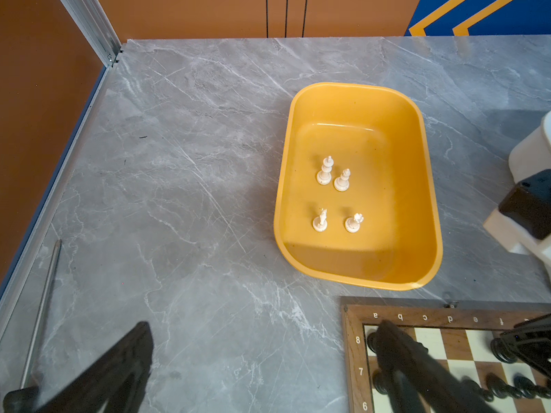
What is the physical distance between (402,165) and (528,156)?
0.502 feet

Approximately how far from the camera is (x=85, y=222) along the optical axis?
1.009 feet

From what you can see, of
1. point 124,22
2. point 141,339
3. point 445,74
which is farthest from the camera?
point 124,22

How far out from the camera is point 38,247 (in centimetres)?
29.4

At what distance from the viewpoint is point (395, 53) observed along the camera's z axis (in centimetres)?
44.1

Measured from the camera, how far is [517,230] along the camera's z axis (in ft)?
0.552

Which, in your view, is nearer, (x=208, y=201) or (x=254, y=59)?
(x=208, y=201)

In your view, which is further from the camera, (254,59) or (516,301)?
(254,59)

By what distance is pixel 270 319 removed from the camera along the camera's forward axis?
26.5cm

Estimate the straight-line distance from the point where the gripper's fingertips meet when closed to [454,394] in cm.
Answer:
6.0

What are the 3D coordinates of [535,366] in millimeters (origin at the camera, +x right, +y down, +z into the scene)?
(203, 117, 194)

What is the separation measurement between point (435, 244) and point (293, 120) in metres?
0.202

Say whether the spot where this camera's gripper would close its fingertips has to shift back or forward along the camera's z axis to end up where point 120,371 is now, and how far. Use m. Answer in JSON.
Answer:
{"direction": "back", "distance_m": 0.022}

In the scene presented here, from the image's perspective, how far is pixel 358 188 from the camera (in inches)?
12.78

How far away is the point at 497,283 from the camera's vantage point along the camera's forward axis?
0.926 ft

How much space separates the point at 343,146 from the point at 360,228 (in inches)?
4.76

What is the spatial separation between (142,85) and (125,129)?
0.318ft

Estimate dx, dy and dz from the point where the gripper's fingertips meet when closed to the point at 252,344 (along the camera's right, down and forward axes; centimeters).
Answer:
(-2.0, 9.2, 16.0)

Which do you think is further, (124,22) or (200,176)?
(124,22)

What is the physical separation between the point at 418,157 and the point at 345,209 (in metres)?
0.101

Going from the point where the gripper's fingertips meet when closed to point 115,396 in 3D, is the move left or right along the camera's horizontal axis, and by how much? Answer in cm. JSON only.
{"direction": "left", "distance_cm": 4.7}

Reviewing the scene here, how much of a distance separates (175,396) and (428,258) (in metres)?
0.284

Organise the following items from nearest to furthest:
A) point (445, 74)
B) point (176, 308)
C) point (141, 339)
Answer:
point (141, 339)
point (176, 308)
point (445, 74)

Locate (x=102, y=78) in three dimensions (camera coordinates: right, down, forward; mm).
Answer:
(-370, -255, 475)

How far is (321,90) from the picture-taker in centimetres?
32.0

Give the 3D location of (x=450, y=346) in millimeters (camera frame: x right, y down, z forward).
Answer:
(174, 130, 243)

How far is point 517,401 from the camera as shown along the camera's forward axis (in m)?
0.227
